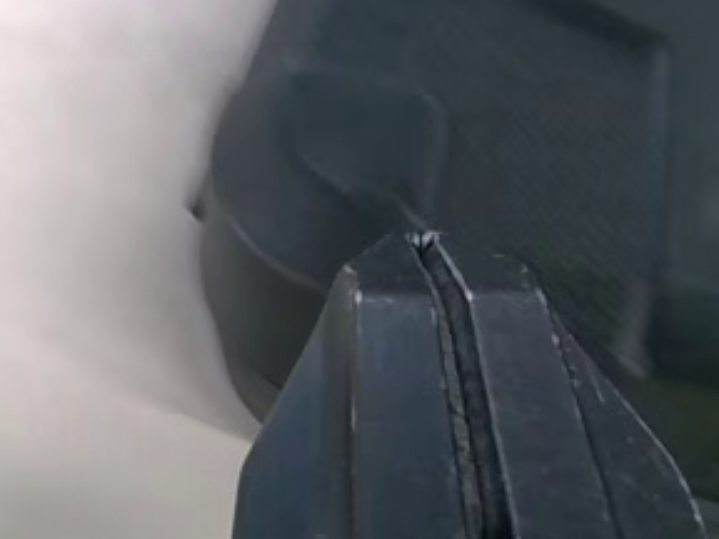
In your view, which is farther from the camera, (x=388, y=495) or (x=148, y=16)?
(x=148, y=16)

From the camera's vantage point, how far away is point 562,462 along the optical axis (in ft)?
0.21

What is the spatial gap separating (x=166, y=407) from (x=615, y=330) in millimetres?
86

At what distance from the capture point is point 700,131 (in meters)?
0.14

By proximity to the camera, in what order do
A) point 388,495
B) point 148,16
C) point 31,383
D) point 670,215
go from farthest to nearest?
point 148,16
point 31,383
point 670,215
point 388,495

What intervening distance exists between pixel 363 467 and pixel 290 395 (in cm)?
1.1

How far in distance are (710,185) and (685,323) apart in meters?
0.02

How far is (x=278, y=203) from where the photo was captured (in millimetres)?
129

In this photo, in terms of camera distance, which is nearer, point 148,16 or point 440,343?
point 440,343

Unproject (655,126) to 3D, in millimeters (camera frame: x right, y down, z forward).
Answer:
(41, -20, 139)

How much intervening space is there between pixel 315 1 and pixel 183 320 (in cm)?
7.1

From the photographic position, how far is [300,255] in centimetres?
12.7

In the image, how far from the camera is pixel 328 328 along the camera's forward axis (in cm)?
7.6

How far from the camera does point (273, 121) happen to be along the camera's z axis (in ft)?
0.43

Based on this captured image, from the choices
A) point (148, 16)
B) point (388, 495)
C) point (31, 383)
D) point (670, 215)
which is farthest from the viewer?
point (148, 16)

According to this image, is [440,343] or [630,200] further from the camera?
[630,200]

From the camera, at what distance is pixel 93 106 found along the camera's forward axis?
0.21 meters

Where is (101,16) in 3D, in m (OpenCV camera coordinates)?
(-0.060, -0.059, 0.226)

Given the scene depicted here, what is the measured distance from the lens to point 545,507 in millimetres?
62

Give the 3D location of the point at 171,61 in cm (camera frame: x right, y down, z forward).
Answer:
(-4.2, -4.7, 22.1)

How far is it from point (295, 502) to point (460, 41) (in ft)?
0.31

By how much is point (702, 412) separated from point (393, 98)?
0.06m

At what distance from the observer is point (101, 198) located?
0.20 metres
